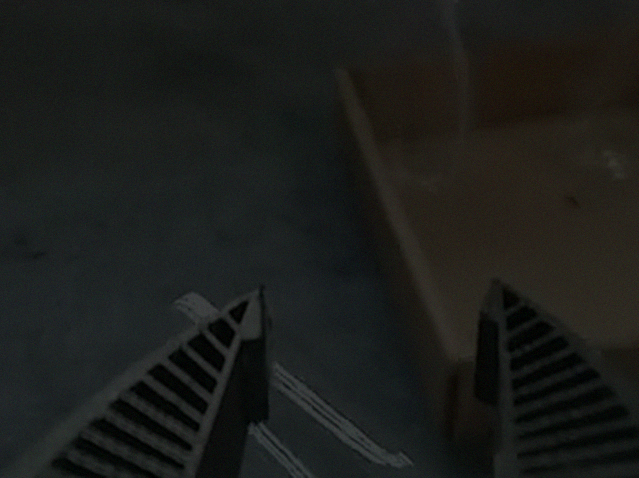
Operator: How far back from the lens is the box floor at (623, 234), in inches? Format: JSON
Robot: {"result_in": 12.2}
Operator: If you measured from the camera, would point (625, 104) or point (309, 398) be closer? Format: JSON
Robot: {"result": "point (309, 398)"}
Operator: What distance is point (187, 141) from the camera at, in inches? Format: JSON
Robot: {"result_in": 14.1}
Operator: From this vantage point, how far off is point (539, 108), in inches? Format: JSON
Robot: {"result_in": 14.1}
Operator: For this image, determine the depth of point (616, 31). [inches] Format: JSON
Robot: {"result_in": 13.4}
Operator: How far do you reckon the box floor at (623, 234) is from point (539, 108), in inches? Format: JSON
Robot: {"result_in": 3.0}
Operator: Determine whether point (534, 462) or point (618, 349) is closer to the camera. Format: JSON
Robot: {"result": "point (534, 462)"}
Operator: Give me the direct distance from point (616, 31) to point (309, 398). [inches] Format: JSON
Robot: {"result_in": 7.9}
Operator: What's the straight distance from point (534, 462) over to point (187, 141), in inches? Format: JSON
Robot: {"result_in": 11.3}
